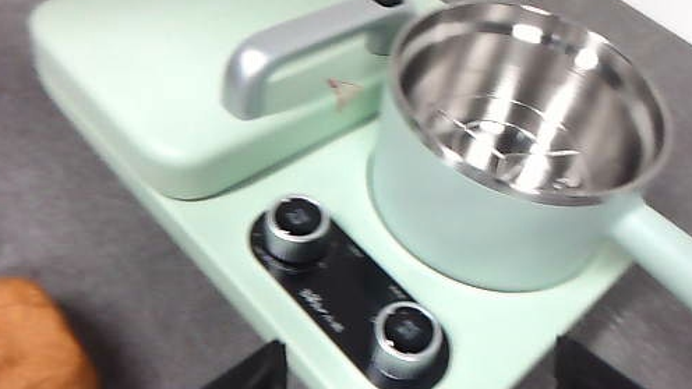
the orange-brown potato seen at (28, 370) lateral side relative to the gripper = left
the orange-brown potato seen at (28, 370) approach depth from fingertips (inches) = 5.4
